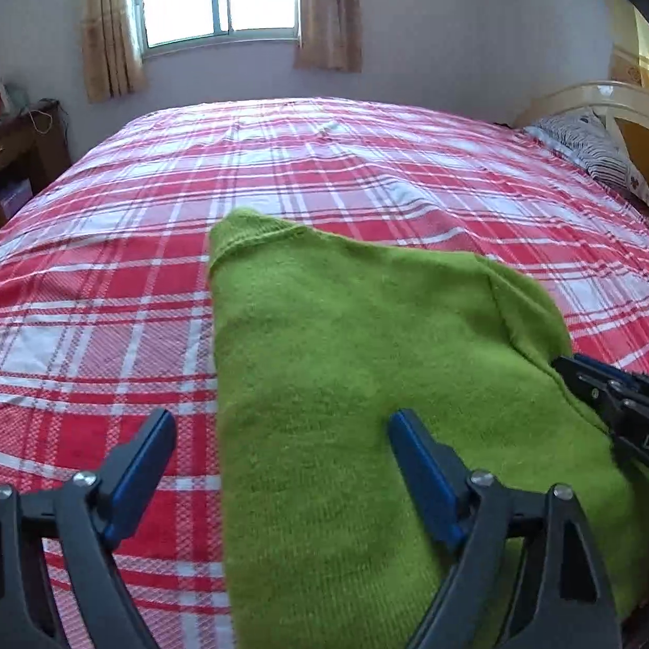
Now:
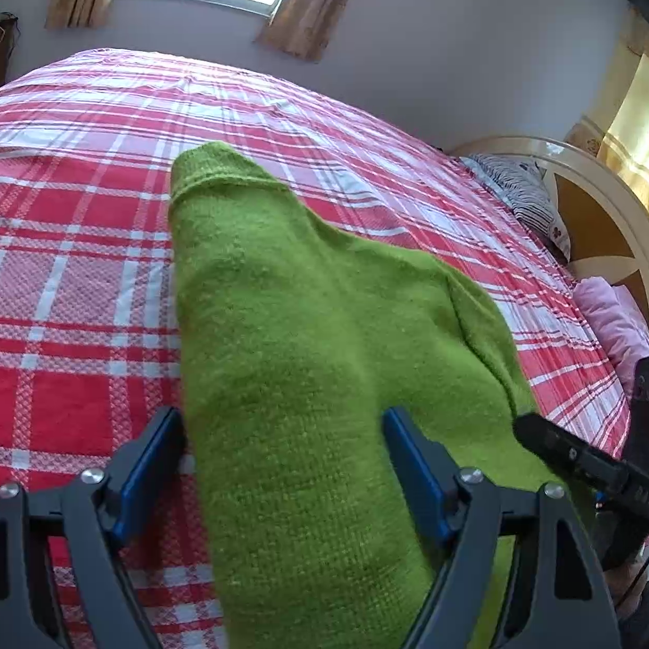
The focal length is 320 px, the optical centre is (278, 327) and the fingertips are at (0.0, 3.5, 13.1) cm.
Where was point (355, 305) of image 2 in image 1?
[384, 319]
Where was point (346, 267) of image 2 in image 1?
[380, 284]
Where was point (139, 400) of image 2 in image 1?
[201, 431]
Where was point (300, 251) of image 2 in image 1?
[314, 287]
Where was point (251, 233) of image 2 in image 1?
[262, 287]
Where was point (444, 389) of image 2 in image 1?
[476, 391]
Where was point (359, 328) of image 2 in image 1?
[386, 341]
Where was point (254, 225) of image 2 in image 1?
[265, 278]
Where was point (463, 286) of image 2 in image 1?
[508, 282]
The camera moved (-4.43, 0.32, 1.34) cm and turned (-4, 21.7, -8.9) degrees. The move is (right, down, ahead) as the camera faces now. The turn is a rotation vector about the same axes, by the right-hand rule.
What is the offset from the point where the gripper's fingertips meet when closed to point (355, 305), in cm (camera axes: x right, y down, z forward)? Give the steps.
Same point in image 1: (384, 319)
Lens distortion: small
Corrected for the turn = (384, 319) rotated by (4, -21.7, 8.9) degrees = (261, 304)
Disparity in x = 261 − 355 = -94 px
Pixels from centre = 261 − 278 = -17 px
Depth = (focal length × move right − pixels from centre × move ahead) / disparity = (320 × (-4.43) − (-17) × 1.34) / (-94) = (-1417.6 − (-22.78)) / (-94) = -1394.82 / (-94) = 14.8 cm
Right of the camera = (x − centre x) × depth / focal length = (355 − 278) × 14.8 / 320 = 3.6 cm
Down from the camera = (y − centre y) × depth / focal length = (305 − 327) × 14.8 / 320 = -1.0 cm
Offset = (right, down, depth) − fingertips = (3.6, -1.0, 14.8) − (0.0, 3.5, 13.1) = (3.6, -4.5, 1.7) cm
Between the fingers? no
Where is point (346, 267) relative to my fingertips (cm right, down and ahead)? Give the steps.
Same point in image 1: (380, 284)
Lens distortion: small
Corrected for the turn = (380, 284) rotated by (4, -21.7, 8.9) degrees = (263, 270)
Disparity in x = 263 − 346 = -83 px
Pixels from centre = 263 − 278 = -15 px
Depth = (focal length × move right − pixels from centre × move ahead) / disparity = (320 × (-4.43) − (-15) × 1.34) / (-83) = (-1417.6 − (-20.1)) / (-83) = -1397.5 / (-83) = 16.8 cm
Right of the camera ≈ 3.7 cm
Down from the camera ≈ -3.3 cm
Offset = (right, down, depth) − fingertips = (3.7, -3.3, 16.8) − (0.0, 3.5, 13.1) = (3.7, -6.8, 3.7) cm
Between the fingers? no
